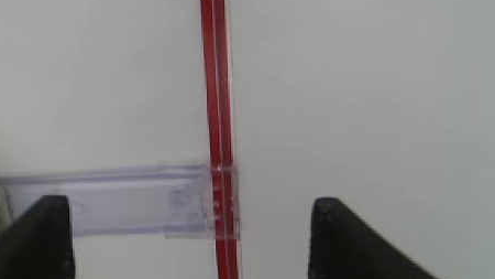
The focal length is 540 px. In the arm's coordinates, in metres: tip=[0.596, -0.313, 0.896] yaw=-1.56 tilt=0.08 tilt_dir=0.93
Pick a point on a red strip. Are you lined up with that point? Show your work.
Red strip: pixel (217, 119)
Where the gripper would land: (207, 72)
Error right in the picture ≈ 0.005 m
Error up in the picture ≈ -0.022 m
Picture right, in the arm's axes = (cos(yaw), sin(yaw)) = (cos(-1.56), sin(-1.56)) = (0.011, -1.000)
Picture up, in the arm's axes = (-sin(yaw), cos(yaw)) = (1.000, 0.011)
Move = error right × picture right + error up × picture up = 0.005 × (0.011, -1.000) + (-0.022) × (1.000, 0.011) = (-0.022, -0.005) m
Target = tip + move = (0.596, -0.313) + (-0.022, -0.005) = (0.574, -0.318) m
Length of the move = √((-0.022)² + (-0.005)²) = 0.023 m
Lined up (within 0.02 m)? 0.023 ≥ 0.02, so no
